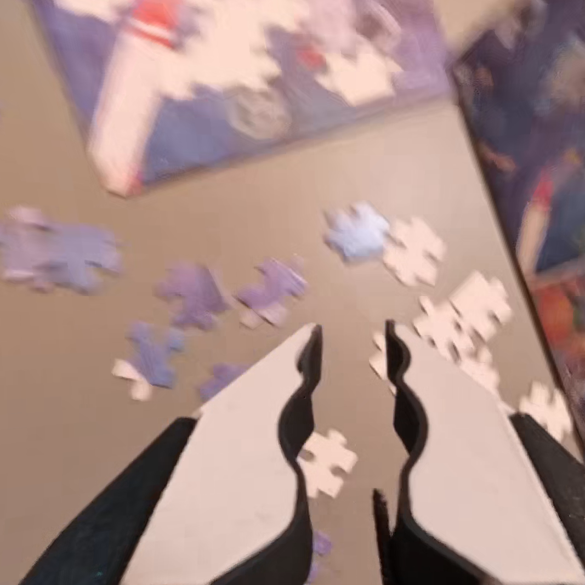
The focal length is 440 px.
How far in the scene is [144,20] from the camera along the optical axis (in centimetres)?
28.4

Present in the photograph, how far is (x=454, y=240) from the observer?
271 millimetres

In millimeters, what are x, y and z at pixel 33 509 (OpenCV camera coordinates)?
(-126, 110, 226)

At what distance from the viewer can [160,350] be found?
0.809 ft

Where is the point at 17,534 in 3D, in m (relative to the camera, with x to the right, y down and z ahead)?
(-0.133, 0.121, 0.222)

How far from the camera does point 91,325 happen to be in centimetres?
24.8

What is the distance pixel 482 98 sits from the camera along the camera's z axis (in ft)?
0.90

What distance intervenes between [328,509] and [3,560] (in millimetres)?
160

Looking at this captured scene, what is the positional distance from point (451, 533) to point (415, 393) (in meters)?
0.04

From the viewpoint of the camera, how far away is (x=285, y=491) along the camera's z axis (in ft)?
0.24

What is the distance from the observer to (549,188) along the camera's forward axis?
0.25m

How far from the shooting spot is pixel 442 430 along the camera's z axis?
83mm

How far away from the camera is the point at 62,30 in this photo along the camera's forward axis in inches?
10.99

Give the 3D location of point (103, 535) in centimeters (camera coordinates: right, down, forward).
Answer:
(-2.9, 3.9, 6.9)
